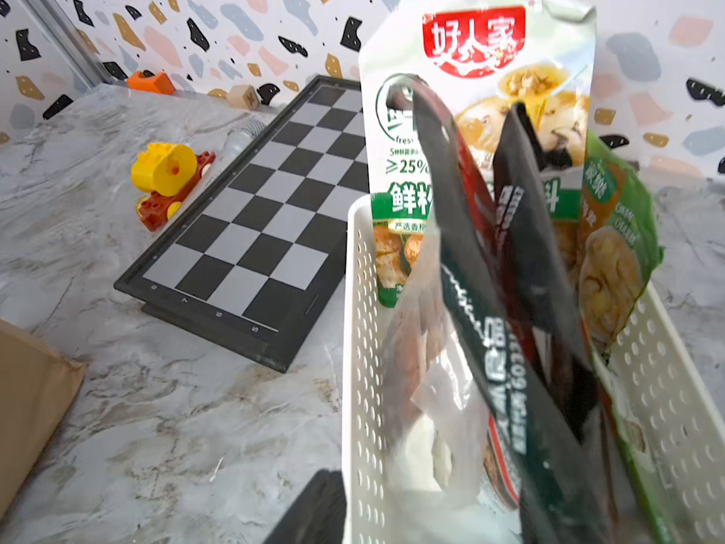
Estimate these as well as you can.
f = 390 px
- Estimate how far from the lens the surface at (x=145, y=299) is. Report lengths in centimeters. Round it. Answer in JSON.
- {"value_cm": 40}
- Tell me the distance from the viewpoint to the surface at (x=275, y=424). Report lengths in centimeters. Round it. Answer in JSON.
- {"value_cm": 34}
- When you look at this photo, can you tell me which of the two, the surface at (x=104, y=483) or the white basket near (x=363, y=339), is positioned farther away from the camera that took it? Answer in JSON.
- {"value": "surface at (x=104, y=483)"}
